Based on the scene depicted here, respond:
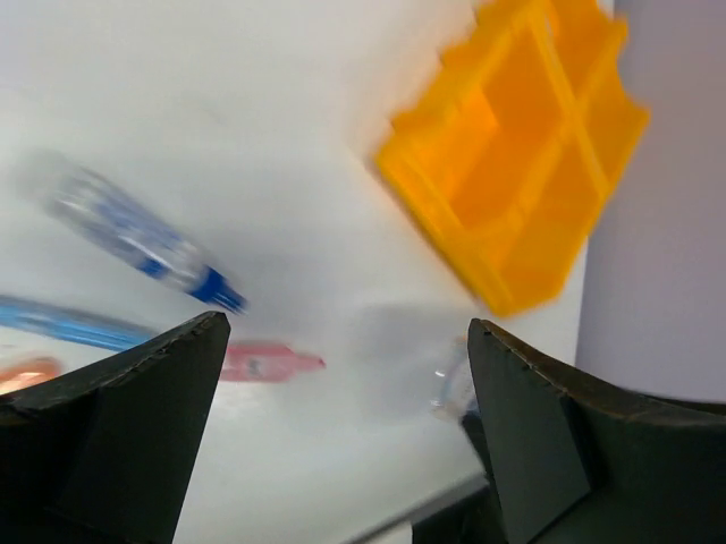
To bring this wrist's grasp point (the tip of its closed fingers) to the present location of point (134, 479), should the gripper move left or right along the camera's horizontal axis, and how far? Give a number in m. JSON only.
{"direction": "left", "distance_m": 0.042}

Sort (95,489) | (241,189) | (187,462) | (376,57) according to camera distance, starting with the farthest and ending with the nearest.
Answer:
(376,57), (241,189), (187,462), (95,489)

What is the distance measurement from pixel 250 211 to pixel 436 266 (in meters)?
0.206

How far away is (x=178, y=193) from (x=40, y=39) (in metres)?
0.106

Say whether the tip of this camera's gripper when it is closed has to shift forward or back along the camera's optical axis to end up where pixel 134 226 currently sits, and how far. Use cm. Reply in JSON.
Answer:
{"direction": "forward", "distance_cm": 10.6}

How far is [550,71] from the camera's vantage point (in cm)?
39.7

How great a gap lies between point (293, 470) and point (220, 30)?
34.5 cm

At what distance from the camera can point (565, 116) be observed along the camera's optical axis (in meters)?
0.423

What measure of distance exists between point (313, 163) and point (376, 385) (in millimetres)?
213

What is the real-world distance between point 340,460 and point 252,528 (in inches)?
3.67

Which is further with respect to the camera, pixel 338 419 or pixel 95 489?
pixel 338 419

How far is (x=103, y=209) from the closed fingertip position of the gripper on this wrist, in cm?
17.7

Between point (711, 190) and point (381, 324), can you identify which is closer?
point (381, 324)

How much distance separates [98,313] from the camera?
0.273m

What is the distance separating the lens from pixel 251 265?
33.1 cm

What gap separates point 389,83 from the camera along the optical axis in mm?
387

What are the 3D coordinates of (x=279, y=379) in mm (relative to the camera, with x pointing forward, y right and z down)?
(354, -66, 82)

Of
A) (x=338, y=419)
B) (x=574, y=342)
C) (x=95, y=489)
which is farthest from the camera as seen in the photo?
(x=574, y=342)

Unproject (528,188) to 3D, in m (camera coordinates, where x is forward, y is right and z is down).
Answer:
(0.401, 0.149, -0.079)

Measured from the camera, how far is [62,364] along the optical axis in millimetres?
265

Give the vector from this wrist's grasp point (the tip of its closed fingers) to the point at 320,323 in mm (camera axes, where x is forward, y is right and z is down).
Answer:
(227, -30, 23)

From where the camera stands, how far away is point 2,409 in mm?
68

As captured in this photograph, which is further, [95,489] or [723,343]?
[723,343]

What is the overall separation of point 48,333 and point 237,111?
183 millimetres

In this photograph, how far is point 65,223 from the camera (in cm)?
25.7

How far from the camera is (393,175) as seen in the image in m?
0.364

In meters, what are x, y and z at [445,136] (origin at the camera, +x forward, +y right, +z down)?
(0.434, 0.080, -0.136)
